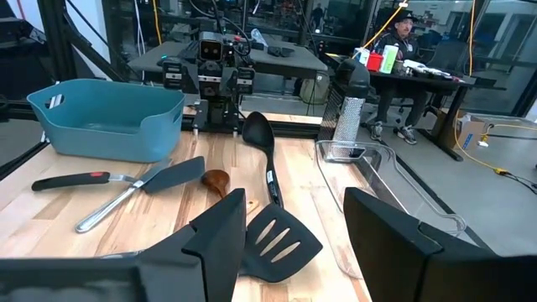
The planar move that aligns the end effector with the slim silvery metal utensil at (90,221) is 301 millimeters to the left and 197 millimeters down.
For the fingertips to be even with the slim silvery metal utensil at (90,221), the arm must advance 261 millimeters.
